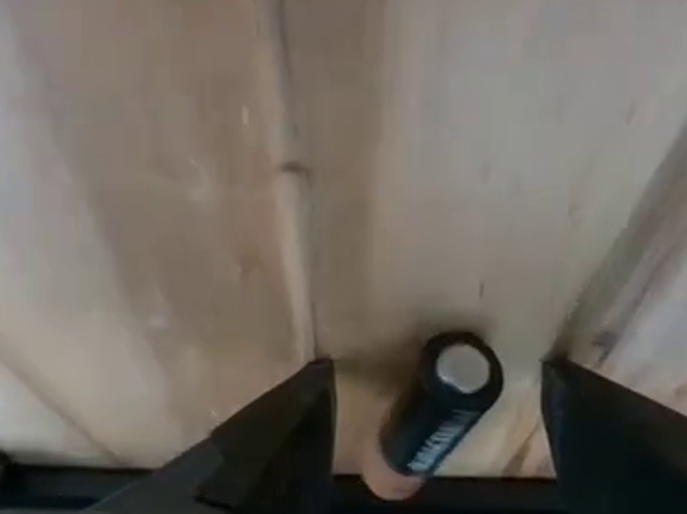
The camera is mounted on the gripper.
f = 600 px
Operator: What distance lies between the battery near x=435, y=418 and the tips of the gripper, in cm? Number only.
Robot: 0.8
